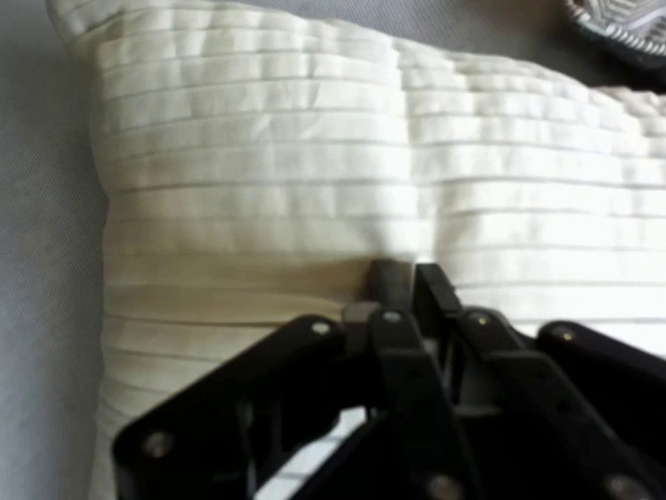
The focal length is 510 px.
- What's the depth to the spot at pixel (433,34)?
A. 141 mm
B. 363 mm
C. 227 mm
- B
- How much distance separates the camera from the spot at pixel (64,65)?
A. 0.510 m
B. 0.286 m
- B
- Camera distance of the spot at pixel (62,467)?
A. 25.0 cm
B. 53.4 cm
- A
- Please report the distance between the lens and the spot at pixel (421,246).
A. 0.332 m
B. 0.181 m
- B
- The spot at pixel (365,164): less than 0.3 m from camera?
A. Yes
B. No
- A
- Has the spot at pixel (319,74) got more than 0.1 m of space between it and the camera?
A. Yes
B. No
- A
